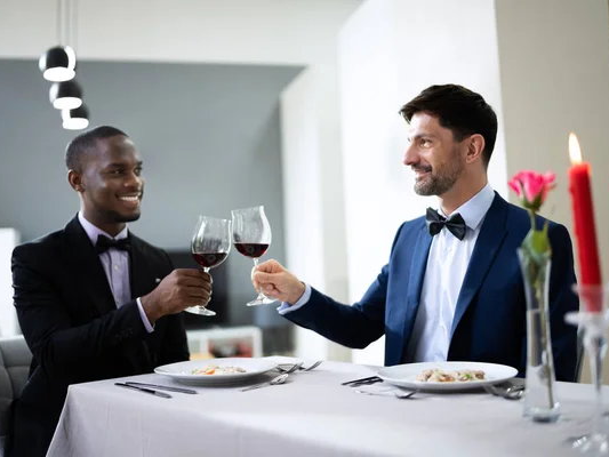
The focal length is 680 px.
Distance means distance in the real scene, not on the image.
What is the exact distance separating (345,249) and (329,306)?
14.7 ft

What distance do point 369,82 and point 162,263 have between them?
232 centimetres

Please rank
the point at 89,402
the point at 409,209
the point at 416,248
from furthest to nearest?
the point at 409,209
the point at 416,248
the point at 89,402

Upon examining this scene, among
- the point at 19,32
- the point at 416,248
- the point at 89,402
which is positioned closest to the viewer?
the point at 89,402

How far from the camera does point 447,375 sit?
1.28 metres

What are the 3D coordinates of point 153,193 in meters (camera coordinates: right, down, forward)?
(-1.88, -0.43, 8.44)

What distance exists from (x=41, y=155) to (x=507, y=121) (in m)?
6.67

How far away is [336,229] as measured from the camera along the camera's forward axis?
252 inches

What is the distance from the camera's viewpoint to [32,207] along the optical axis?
8041mm

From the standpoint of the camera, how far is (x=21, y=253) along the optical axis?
2133 mm

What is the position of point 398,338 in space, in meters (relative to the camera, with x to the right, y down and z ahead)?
(0.27, 0.32, 1.94)

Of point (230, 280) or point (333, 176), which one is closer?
point (333, 176)

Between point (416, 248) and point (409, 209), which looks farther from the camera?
point (409, 209)

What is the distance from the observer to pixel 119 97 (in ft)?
27.4

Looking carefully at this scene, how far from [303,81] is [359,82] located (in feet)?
8.83

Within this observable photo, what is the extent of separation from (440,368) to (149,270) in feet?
4.15

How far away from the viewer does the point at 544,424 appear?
0.96 meters

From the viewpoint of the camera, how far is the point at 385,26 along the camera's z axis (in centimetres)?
401

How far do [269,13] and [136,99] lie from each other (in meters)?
2.98

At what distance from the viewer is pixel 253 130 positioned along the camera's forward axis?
8708mm

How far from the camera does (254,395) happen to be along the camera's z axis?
131 centimetres

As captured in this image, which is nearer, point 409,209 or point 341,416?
point 341,416

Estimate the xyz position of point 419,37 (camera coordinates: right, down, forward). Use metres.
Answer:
(0.62, -1.02, 3.62)
